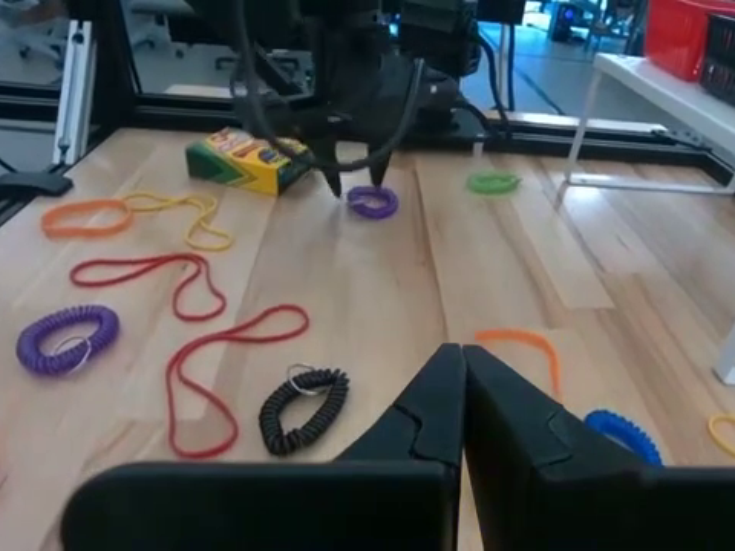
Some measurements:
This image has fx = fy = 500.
Operator: If the black coil stays put, which way does the red basket at 686,32 go to reach it, right or left?
Robot: left
Operator: I'm trying to figure out the layout here. Is the yellow-and-green crayon box at 233,159 on the left or the right of the red basket at 686,32 in the photo?
Robot: left
Operator: The red basket at 686,32 is fixed. To meet it, should the black coil go farther from the camera or closer to the camera? Reply with one of those two words.
Robot: farther
Operator: Considering only the image's vertical axis, to reach the yellow-and-green crayon box at 233,159, which way does the black coil need to move?
Robot: up
Operator: Is the yellow-and-green crayon box at 233,159 at a smaller or larger distance from the camera than the black coil? Say closer or farther.
Robot: farther
